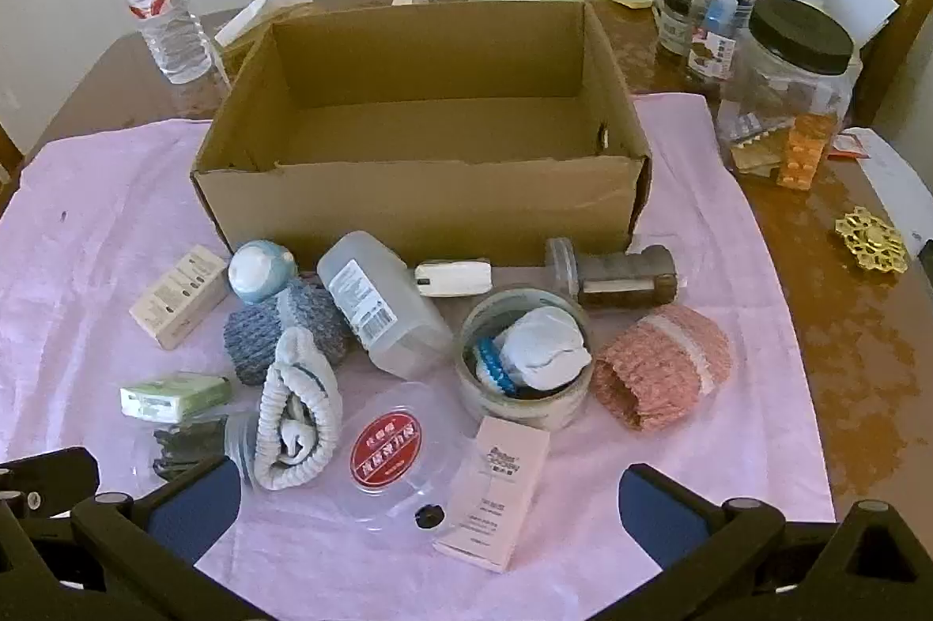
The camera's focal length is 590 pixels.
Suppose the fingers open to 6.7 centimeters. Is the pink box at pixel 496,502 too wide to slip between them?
Nope.
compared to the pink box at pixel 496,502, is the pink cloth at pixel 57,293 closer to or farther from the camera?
farther
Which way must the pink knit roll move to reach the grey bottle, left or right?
left
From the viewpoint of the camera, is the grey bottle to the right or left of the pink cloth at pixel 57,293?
right
